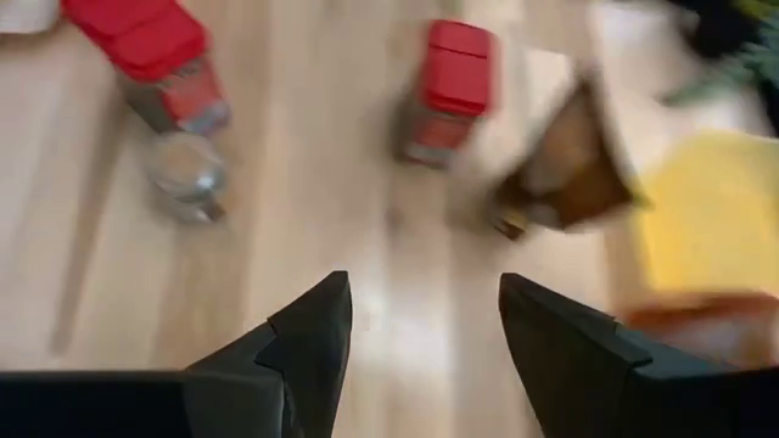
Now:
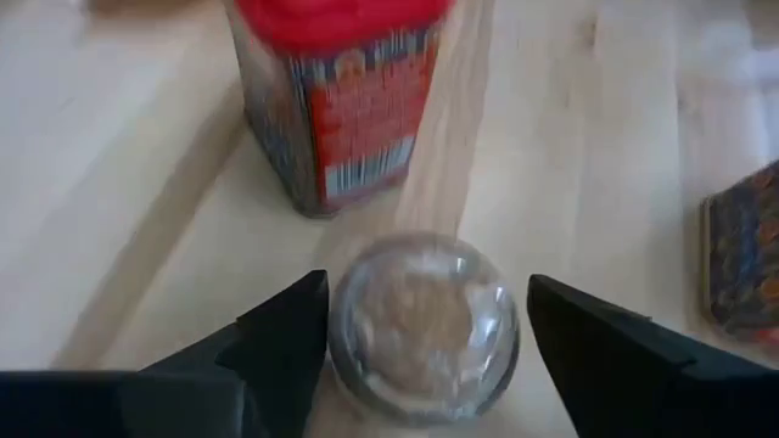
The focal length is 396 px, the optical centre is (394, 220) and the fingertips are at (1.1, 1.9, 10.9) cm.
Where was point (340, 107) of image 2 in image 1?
[176, 95]
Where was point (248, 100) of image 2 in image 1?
[126, 90]
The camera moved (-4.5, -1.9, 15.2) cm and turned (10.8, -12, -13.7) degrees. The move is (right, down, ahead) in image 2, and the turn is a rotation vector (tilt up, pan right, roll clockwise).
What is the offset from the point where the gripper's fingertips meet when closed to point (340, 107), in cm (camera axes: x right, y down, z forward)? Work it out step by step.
In image 1: (176, 95)
Lens distortion: small
Without the rotation = (176, 95) rotated by (-10.8, 12, 13.7) degrees = (303, 147)
Parallax in y = 147 - 107 = 40 px
Pixels from centre = 147 - 220 = -73 px
Depth = (focal length * move down - pixels from centre * move ahead) / parallax = (396 * (-1.9) - (-73) * 15.2) / 40 = (-752.4 - (-1109.6)) / 40 = 357.2 / 40 = 8.9 cm
Right of the camera = (x - centre x) * depth / focal length = (340 - 394) * 8.9 / 396 = -1.2 cm
Down from the camera = (y - centre y) * depth / focal length = (107 - 220) * 8.9 / 396 = -2.5 cm
Offset = (right, down, depth) - fingertips = (-1.2, -2.5, 8.9) - (1.1, 1.9, 10.9) = (-2.3, -4.4, -2.0) cm
If I closed now, would that point be between the fingertips? no
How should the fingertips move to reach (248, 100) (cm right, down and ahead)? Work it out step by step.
In image 1: (126, 90)
Lens distortion: small, but there's too little parallax to triangulate reliably
Depth ~ 13.6 cm
Right of the camera = (x - centre x) * depth / focal length = (248 - 394) * 13.6 / 396 = -5.0 cm
Down from the camera = (y - centre y) * depth / focal length = (100 - 220) * 13.6 / 396 = -4.1 cm
Offset = (right, down, depth) - fingertips = (-5.0, -4.1, 13.6) - (1.1, 1.9, 10.9) = (-6.1, -6.0, 2.7) cm
If I closed now, would that point be between the fingertips? no
